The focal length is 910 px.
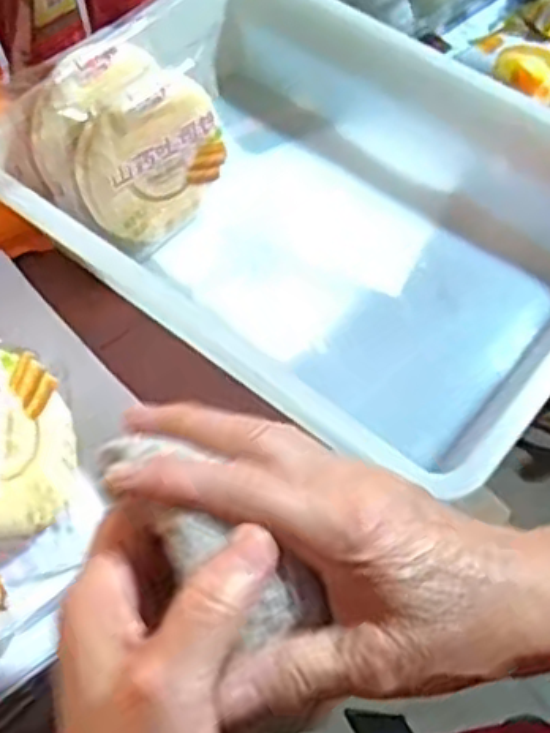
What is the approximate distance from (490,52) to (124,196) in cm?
29.5

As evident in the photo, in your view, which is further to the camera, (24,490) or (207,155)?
(207,155)

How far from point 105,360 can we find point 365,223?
0.18 m

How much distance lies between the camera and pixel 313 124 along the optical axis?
62.7 centimetres

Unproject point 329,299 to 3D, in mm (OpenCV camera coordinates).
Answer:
(32, -40, 538)

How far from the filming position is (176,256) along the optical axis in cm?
54.9

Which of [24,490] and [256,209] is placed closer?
[24,490]

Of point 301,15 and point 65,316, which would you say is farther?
point 301,15

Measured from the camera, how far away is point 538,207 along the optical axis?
0.55 metres

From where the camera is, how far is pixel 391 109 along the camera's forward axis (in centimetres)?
58.3

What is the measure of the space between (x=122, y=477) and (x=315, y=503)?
63 mm

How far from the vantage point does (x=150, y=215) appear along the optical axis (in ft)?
1.71

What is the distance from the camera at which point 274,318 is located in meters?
0.53

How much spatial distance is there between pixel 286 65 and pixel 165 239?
0.17m

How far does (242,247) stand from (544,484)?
0.99 m

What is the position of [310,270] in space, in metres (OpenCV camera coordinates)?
(0.021, -0.058, 0.550)

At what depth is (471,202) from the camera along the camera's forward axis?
0.57m

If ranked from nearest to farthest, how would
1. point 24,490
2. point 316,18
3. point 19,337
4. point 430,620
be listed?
point 430,620, point 24,490, point 19,337, point 316,18

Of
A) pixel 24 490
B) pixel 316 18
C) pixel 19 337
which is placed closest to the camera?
pixel 24 490

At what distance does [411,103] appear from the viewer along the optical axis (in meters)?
0.57

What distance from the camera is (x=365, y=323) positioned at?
20.80 inches

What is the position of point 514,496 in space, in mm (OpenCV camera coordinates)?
(366, 198, 1419)

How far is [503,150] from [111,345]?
262mm
